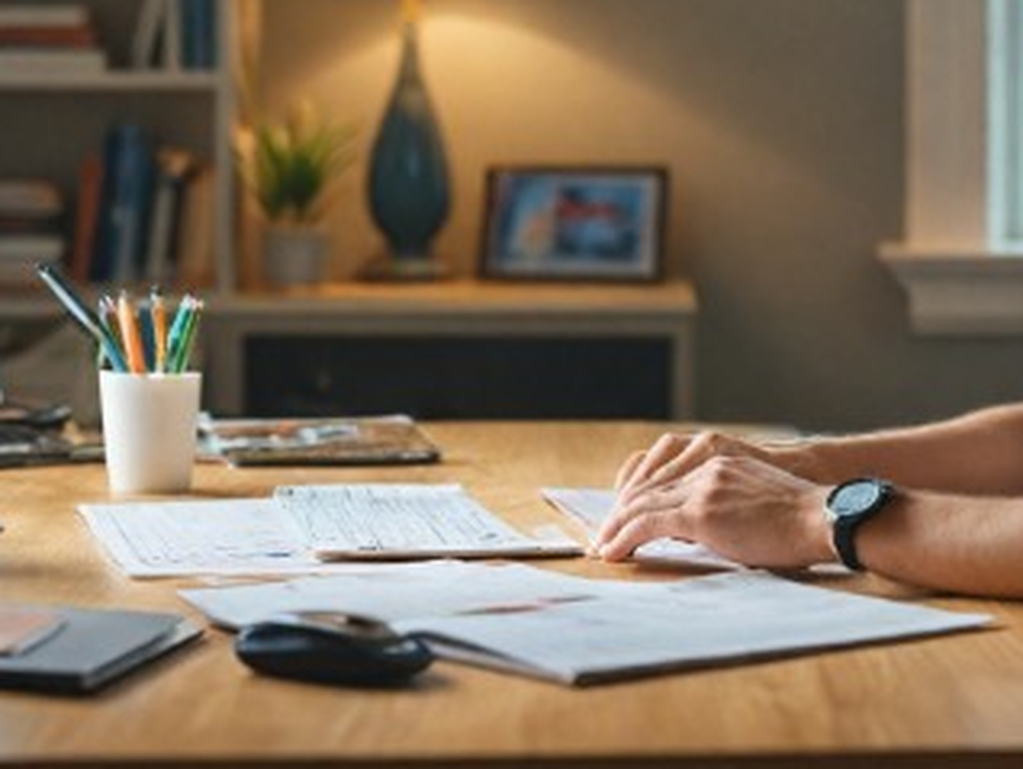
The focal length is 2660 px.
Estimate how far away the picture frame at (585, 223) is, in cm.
399.2
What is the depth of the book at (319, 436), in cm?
226.3
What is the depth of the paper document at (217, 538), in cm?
179.3
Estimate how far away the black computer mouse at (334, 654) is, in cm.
135.9
